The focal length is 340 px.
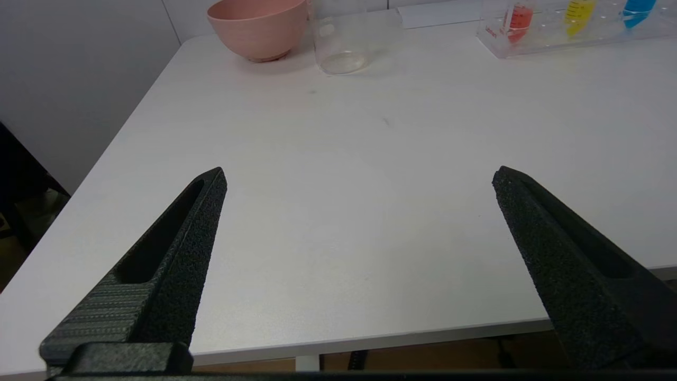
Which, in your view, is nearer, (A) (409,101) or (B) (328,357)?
(B) (328,357)

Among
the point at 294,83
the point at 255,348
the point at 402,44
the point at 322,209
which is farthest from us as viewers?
the point at 402,44

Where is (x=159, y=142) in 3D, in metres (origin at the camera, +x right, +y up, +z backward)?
(-0.202, 0.053, -0.390)

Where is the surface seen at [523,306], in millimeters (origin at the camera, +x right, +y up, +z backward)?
(118, -74, -211)

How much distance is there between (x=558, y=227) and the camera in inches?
3.44

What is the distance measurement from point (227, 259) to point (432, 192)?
174 millimetres

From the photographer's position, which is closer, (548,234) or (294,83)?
(548,234)

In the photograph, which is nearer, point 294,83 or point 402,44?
point 294,83

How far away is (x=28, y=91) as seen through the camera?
0.677m

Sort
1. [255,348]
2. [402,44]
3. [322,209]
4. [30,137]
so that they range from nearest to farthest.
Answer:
[255,348] < [322,209] < [402,44] < [30,137]

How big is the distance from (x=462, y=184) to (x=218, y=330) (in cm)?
21.8

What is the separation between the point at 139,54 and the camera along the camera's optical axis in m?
0.655

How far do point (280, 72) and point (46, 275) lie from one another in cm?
33.9

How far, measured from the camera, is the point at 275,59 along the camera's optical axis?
0.500m

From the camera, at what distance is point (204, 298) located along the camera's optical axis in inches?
9.56

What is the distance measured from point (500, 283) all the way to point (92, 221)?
1.139 feet

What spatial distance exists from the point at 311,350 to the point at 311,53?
414 mm

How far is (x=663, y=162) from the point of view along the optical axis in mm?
280

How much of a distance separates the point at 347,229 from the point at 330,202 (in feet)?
0.110

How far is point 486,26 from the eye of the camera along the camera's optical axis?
0.472 meters

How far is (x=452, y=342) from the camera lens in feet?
0.714

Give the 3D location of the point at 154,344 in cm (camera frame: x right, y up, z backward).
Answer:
(-3.2, -2.8, -6.0)

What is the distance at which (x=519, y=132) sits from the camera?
32.6cm
